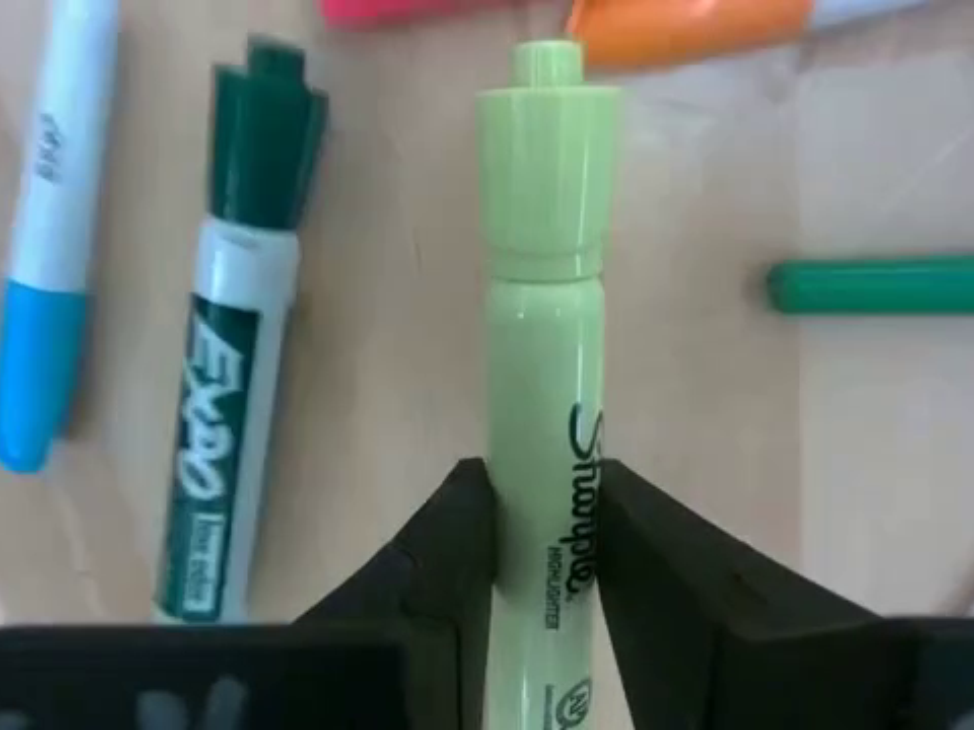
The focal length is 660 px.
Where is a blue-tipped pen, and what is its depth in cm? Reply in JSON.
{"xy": [39, 242], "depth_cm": 11.3}
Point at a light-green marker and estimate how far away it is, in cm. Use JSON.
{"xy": [540, 347], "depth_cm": 8.5}
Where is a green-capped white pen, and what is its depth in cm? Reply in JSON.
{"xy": [232, 347], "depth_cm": 11.2}
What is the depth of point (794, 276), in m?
0.12
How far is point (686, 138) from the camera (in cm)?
11.5
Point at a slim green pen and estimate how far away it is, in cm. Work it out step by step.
Pixel: (924, 282)
Edges: (944, 253), (945, 314)
Size in the image = √((945 − 944)² + (314 − 253)²) = 61 px
Actual size ≈ 1.1 cm
Distance = focal length × actual size / size in the image = 660 × 1.1 / 61 = 11.9 cm
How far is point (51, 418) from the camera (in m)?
0.12
